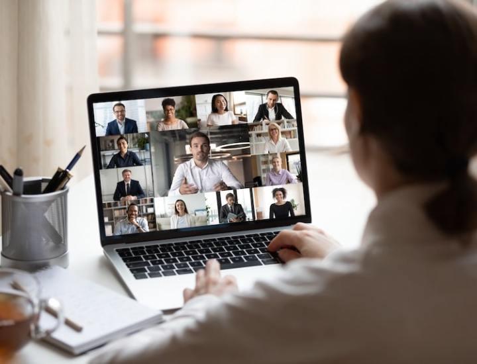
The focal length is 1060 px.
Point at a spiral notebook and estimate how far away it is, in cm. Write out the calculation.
Location: (91, 312)
Edge pixels: (42, 294), (161, 321)
Size in the image = √((161 − 42)² + (321 − 294)²) = 122 px
Real size ≈ 14.5 cm
Distance = focal length × real size ÷ size in the image = 1060 × 14.5 ÷ 122 = 126.0 cm
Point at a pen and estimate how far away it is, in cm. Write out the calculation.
Location: (50, 309)
Edge pixels: (11, 282), (81, 330)
Size in the image = √((81 − 11)² + (330 − 282)²) = 85 px
Real size ≈ 9.8 cm
Distance = focal length × real size ÷ size in the image = 1060 × 9.8 ÷ 85 = 122.2 cm
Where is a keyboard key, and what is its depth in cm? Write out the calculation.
Location: (240, 265)
Edge pixels: (220, 267), (260, 263)
Size in the image = √((260 − 220)² + (267 − 263)²) = 40 px
Real size ≈ 5.4 cm
Distance = focal length × real size ÷ size in the image = 1060 × 5.4 ÷ 40 = 143.1 cm
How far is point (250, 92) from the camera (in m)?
1.528
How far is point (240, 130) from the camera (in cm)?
152.4
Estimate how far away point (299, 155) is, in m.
1.548
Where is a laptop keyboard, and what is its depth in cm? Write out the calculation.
Location: (199, 255)
Edge pixels: (124, 262), (274, 254)
Size in the image = √((274 − 124)² + (262 − 254)²) = 150 px
Real size ≈ 20.5 cm
Distance = focal length × real size ÷ size in the image = 1060 × 20.5 ÷ 150 = 144.9 cm
